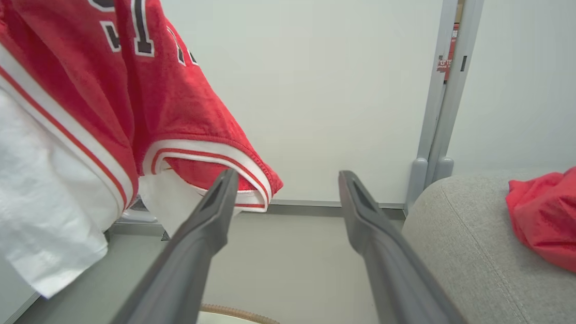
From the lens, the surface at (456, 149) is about 27.4 inches away.
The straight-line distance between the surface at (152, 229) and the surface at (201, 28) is 26.5 inches.
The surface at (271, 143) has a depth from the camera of 29.6 inches.
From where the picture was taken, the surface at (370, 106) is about 26.2 inches away.
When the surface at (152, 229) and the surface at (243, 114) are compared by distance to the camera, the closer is the surface at (243, 114).
